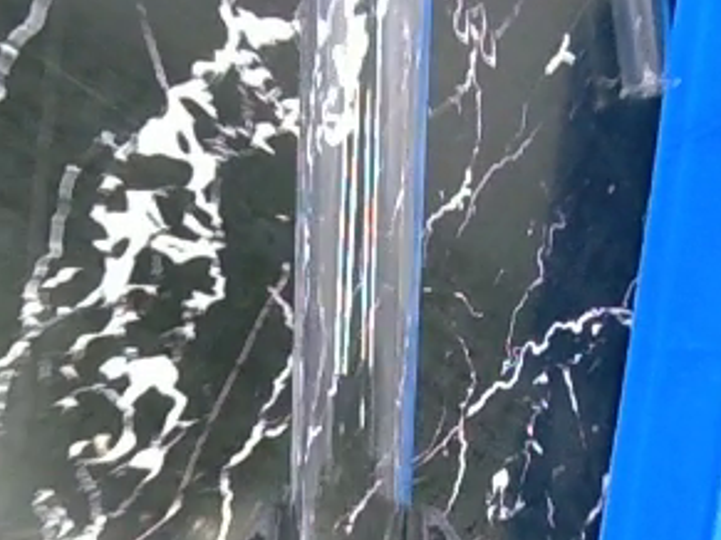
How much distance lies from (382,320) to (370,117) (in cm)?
2.8

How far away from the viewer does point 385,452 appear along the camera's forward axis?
13.9 centimetres

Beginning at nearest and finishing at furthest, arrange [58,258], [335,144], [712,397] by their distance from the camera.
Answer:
1. [335,144]
2. [712,397]
3. [58,258]

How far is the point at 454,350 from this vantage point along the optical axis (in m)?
0.364

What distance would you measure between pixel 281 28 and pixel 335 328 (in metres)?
0.244

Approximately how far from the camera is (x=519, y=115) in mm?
378

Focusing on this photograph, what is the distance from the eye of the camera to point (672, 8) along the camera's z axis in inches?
15.49

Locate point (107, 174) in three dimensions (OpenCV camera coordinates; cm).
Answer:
(-8.7, -3.2, 34.3)

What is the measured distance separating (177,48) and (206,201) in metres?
0.054

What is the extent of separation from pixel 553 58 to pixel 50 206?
0.637ft

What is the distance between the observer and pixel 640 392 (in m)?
0.357

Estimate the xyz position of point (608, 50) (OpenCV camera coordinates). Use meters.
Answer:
(0.096, -0.084, 0.388)

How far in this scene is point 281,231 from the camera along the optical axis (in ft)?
1.161

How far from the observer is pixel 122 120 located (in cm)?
34.5

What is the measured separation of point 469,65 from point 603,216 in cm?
7.7

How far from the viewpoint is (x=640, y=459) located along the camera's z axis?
1.144ft

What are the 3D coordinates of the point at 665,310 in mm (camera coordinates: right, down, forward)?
(111, 15, 353)

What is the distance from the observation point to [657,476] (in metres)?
0.334

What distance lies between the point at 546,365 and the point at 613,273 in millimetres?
45

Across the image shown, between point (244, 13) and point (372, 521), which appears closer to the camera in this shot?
point (372, 521)

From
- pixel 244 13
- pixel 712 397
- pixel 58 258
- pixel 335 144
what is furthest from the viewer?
pixel 244 13

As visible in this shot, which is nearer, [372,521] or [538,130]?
[372,521]

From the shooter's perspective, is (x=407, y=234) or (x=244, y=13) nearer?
(x=407, y=234)
